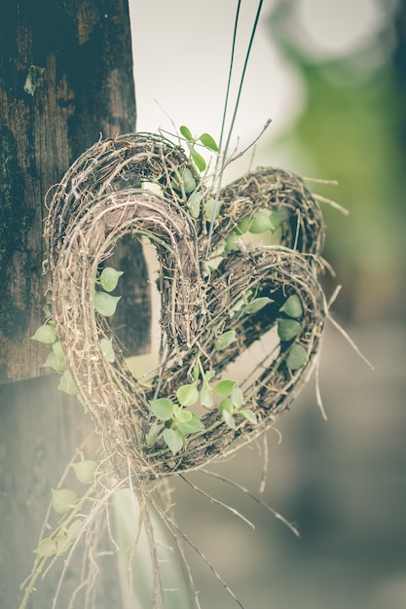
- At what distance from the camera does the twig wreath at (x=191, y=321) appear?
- 23 inches
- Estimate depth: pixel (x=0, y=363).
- 25 inches
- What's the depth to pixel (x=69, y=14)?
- 25 inches
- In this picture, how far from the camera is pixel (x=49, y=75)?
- 25 inches
